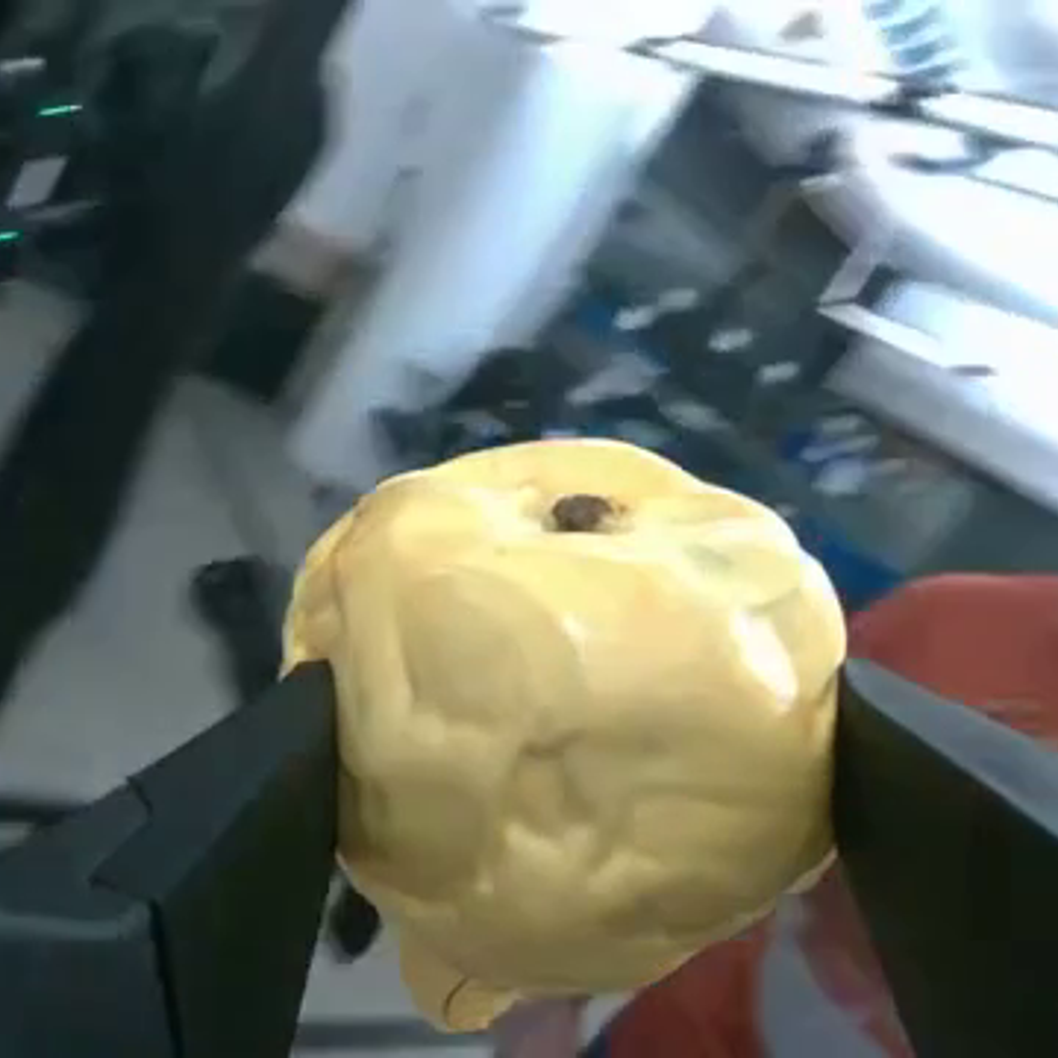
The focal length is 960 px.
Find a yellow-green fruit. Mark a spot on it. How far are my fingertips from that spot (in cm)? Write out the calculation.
Where the fingertips would meet: at (589, 706), depth ≈ 11.0 cm
Yellow-green fruit: at (568, 618), depth ≈ 9.4 cm
Ahead = object depth - fingertip depth = 9.4 - 11.0 = -1.6 cm
Right of the fingertips ≈ -0.3 cm
Down from the fingertips ≈ -1.1 cm
Distance = √(ahead² + right² + down²) = √((-1.6)² + (-0.3)² + (-1.1)²) = 2.0 cm
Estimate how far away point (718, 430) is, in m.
4.567
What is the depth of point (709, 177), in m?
4.374
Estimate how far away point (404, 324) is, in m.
4.427
